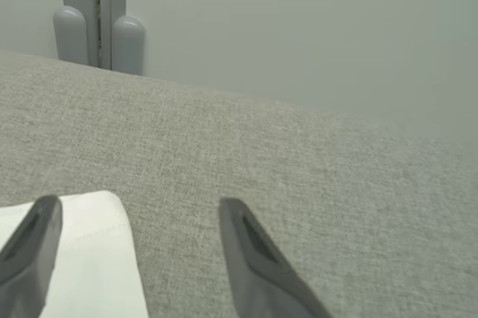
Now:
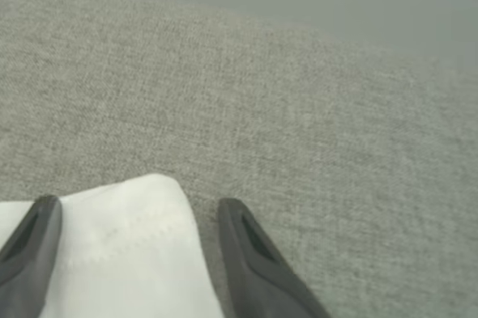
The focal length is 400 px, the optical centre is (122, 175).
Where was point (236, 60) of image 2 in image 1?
[168, 117]
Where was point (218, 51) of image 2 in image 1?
[155, 111]
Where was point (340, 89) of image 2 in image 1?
[242, 134]
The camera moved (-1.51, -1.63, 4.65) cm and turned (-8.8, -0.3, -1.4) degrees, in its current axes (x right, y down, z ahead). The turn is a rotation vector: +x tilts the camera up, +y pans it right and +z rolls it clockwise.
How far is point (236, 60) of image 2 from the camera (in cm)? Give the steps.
In image 1: (168, 117)
Lens distortion: small
Without the rotation = (168, 117) rotated by (8.8, 0.3, 1.4) degrees = (174, 54)
Shift in x = 174 − 236 = -62 px
Pixels from centre = 174 − 122 = 52 px
Depth = (focal length × move right − pixels from centre × move ahead) ÷ shift = (400 × (-1.51) − 52 × 4.65) ÷ (-62) = (-604 − 241.8) ÷ (-62) = -845.8 ÷ (-62) = 13.6 cm
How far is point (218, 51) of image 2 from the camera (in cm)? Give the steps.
In image 1: (155, 111)
Lens distortion: small
Without the rotation = (155, 111) rotated by (8.8, 0.3, 1.4) degrees = (161, 47)
Shift in x = 161 − 218 = -57 px
Pixels from centre = 161 − 122 = 39 px
Depth = (focal length × move right − pixels from centre × move ahead) ÷ shift = (400 × (-1.51) − 39 × 4.65) ÷ (-57) = (-604 − 181.35) ÷ (-57) = -785.35 ÷ (-57) = 13.8 cm
